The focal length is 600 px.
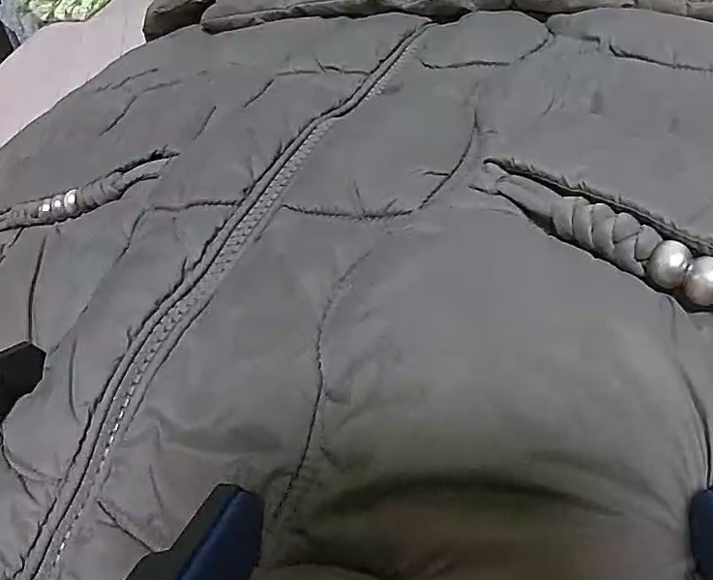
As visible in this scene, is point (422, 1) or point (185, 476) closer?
point (185, 476)

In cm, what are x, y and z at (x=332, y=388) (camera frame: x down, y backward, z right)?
(2.1, -12.4, -0.5)

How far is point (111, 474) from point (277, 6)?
11.10 inches

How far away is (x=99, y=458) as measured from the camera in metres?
0.133

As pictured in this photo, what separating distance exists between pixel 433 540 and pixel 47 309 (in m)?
0.159

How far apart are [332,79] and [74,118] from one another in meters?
0.175

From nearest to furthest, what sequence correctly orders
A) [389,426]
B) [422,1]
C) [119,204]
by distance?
[389,426], [119,204], [422,1]

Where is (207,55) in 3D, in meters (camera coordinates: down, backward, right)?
(-0.131, -0.313, -0.088)

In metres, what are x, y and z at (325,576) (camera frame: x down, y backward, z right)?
(0.051, -0.099, -0.007)

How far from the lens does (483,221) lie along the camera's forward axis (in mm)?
146

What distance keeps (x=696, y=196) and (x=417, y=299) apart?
2.95 inches

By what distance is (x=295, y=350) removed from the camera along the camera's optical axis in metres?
0.135

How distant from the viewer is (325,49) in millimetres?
274

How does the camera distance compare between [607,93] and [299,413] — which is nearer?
[299,413]

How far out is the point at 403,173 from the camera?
0.172m

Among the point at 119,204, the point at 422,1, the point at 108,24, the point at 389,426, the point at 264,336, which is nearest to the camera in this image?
the point at 389,426

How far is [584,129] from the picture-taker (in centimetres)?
16.4

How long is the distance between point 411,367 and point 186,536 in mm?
56

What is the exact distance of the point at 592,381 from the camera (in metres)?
0.107

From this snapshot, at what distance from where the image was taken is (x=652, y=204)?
131 mm

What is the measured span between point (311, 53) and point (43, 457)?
216 millimetres

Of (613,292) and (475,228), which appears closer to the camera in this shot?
(613,292)

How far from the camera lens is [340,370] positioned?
0.415 feet
